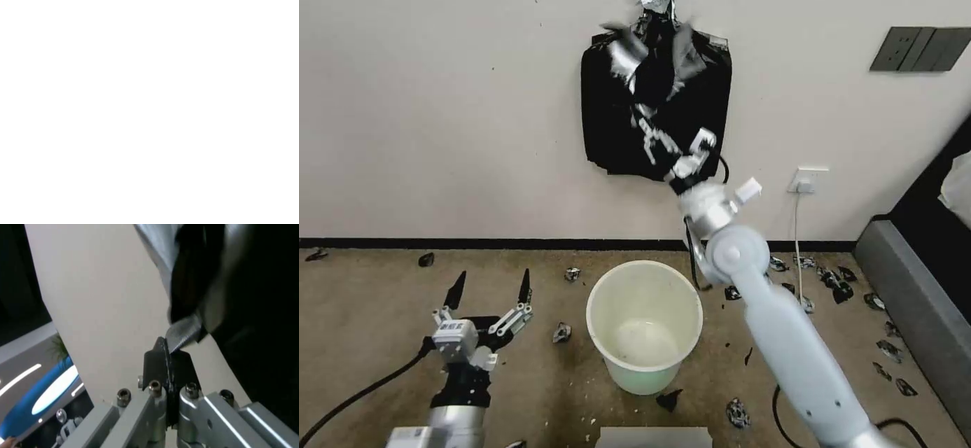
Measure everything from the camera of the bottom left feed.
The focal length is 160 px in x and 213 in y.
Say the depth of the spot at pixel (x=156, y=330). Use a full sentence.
The estimated depth of the spot at pixel (x=156, y=330) from the camera is 45.3 centimetres.

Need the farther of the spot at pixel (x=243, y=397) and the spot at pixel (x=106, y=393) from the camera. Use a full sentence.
Given the spot at pixel (x=243, y=397) and the spot at pixel (x=106, y=393), the farther one from the lens is the spot at pixel (x=106, y=393).

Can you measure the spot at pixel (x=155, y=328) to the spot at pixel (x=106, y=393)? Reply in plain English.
Straight-line distance, the spot at pixel (x=155, y=328) to the spot at pixel (x=106, y=393): 80.0 centimetres.

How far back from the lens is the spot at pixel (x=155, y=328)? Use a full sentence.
From where the picture was taken, the spot at pixel (x=155, y=328) is about 45.4 centimetres away.

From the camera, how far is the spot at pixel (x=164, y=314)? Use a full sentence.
The distance from the camera to the spot at pixel (x=164, y=314) is 41.3 centimetres.

